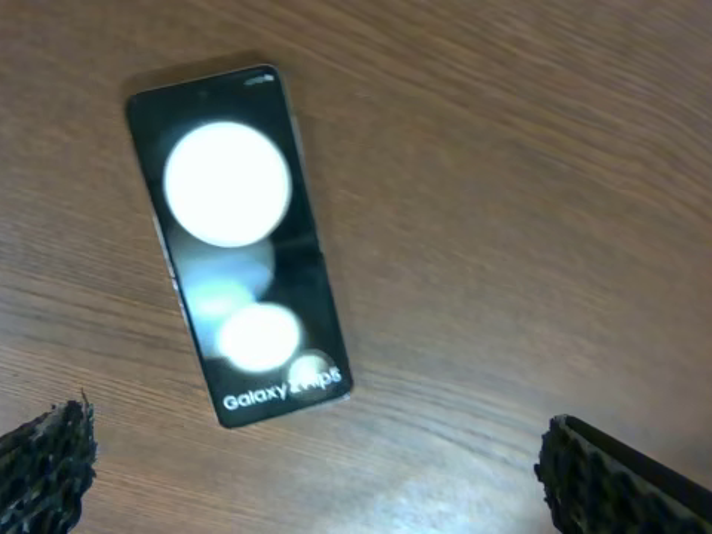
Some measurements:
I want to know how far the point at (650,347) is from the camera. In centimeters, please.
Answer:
Somewhere near 28.5 cm.
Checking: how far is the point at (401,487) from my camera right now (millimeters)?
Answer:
It's roughly 270 mm from the lens.
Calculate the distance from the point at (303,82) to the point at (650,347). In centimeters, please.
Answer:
It comes to 24.2 cm.
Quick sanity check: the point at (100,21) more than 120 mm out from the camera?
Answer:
Yep.
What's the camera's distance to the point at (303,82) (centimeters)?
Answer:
I'd estimate 22.4 cm.
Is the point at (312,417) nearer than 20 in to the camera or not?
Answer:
Yep.
